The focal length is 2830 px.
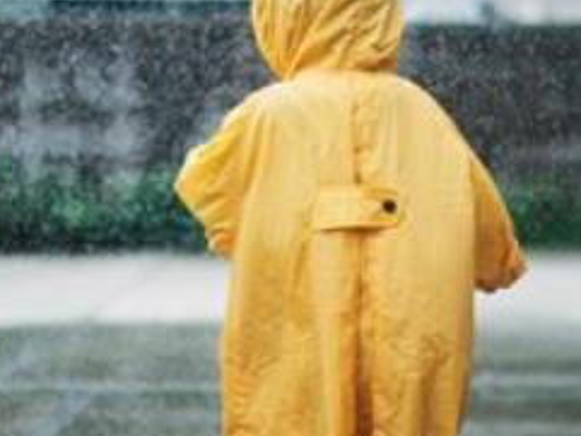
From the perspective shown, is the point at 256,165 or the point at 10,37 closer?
the point at 256,165

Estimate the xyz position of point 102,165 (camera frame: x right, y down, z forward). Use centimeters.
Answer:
(-86, -24, 1302)

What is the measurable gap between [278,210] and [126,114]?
8021 mm

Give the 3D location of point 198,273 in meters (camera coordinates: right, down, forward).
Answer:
(-0.37, 0.23, 11.55)

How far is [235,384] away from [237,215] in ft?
1.02

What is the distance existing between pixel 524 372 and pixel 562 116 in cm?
462

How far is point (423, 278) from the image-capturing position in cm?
502

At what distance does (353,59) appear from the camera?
517cm

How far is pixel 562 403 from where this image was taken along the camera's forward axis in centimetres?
807

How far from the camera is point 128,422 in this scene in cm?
780

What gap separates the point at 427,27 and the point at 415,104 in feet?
26.3

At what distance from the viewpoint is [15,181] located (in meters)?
12.8

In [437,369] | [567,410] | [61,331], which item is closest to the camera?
[437,369]

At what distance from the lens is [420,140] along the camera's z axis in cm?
511

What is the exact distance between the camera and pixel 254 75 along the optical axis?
1310 cm

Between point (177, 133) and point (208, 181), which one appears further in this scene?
point (177, 133)

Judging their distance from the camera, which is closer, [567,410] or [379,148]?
[379,148]

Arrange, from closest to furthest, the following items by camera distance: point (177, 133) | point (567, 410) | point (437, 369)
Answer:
point (437, 369)
point (567, 410)
point (177, 133)

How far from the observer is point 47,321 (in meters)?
9.92

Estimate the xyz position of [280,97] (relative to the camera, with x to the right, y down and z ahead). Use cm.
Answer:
(-2, -22, 513)

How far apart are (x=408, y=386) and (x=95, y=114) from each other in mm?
8147

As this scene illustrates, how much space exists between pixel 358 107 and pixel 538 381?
3.52m

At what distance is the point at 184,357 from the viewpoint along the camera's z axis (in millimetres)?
9068
